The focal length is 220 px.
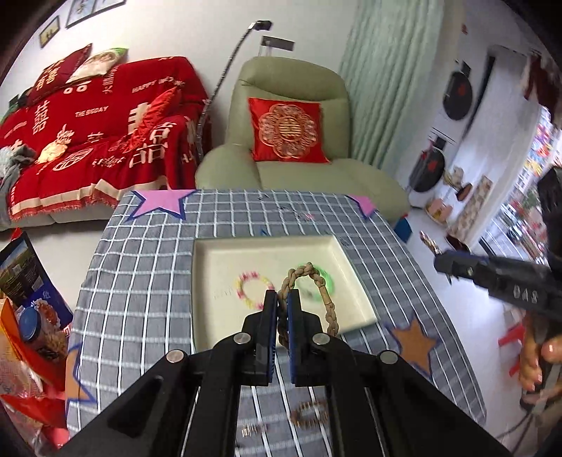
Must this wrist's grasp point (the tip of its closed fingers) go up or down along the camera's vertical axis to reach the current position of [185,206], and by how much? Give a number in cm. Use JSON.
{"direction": "up", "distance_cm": 11.7}

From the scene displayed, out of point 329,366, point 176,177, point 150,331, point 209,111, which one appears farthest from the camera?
point 209,111

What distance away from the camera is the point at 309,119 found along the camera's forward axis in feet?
3.404

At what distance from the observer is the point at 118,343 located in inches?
8.94

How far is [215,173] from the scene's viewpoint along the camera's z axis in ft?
2.367

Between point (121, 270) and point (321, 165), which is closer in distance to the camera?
point (121, 270)

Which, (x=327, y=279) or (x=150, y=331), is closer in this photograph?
(x=150, y=331)

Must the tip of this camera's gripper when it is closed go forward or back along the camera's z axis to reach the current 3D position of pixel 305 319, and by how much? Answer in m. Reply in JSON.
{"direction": "back", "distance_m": 0.037}

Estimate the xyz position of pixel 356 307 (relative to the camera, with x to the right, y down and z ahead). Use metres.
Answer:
(0.134, 0.122, 0.368)

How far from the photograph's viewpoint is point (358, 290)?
378 millimetres

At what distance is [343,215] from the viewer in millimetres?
582

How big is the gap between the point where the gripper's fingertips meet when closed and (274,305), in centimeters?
3.0

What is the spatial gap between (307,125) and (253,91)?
1.227 feet

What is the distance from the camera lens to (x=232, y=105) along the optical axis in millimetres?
1058

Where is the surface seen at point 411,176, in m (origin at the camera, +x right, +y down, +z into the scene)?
(0.970, -0.482, 1.379)

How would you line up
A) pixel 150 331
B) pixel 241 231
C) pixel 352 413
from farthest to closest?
pixel 241 231
pixel 150 331
pixel 352 413

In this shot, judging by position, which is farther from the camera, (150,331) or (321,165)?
(321,165)

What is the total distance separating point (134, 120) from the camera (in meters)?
0.983

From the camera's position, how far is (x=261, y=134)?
98.1cm

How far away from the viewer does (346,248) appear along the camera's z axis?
0.483 meters

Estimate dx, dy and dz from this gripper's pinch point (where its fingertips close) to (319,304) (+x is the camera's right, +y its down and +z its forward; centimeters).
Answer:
(6.2, 7.5, 22.7)

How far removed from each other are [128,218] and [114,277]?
17.0 cm

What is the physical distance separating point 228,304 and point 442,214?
2458mm

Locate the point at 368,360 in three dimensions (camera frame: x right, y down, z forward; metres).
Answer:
(0.033, 0.046, 0.070)

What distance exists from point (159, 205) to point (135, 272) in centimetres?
20.7

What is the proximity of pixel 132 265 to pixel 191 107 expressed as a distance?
3.725 feet

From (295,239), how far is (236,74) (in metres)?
1.454
